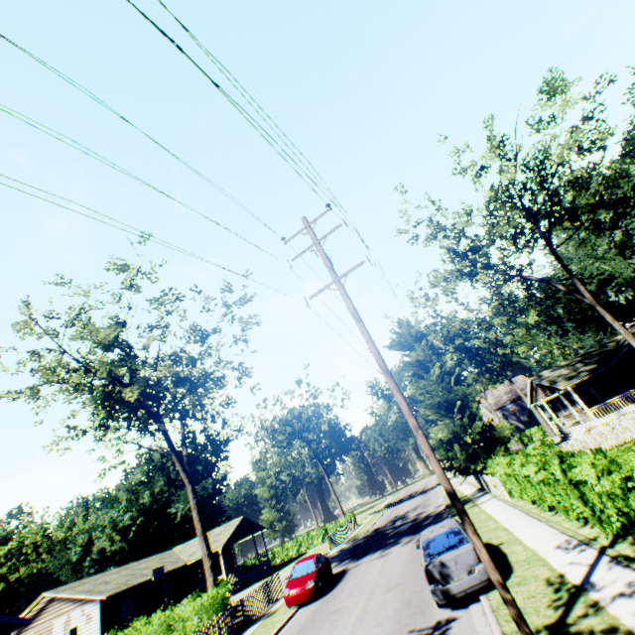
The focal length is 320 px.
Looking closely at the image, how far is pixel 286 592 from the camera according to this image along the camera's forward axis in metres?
16.6

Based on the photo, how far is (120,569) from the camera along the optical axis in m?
33.0

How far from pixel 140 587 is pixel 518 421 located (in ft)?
212

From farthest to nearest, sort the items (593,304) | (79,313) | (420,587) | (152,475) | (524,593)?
(152,475), (593,304), (79,313), (420,587), (524,593)

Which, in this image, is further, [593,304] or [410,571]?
[593,304]

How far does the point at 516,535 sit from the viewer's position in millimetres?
11977

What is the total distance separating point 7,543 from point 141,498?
51.2 metres

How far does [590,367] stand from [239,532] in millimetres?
41881

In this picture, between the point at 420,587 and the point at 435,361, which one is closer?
the point at 420,587

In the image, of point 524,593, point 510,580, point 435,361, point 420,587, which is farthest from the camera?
point 435,361

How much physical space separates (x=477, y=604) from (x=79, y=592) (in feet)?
111

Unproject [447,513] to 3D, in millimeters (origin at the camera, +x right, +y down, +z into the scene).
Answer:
(9310, 13983, 22656)

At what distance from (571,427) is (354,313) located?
35274 mm

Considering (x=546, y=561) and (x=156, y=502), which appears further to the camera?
(x=156, y=502)

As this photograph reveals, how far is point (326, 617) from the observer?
1289cm

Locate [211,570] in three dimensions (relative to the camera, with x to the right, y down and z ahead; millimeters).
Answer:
(-6459, 15434, 19406)

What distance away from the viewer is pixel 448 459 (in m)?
25.6

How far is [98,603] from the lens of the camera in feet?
85.5

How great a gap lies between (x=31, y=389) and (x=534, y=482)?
30.0 metres

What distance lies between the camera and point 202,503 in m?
49.6

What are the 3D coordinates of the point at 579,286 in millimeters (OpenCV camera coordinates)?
(19683, -2344, 23812)

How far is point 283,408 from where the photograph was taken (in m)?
49.3

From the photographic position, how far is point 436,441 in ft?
86.7
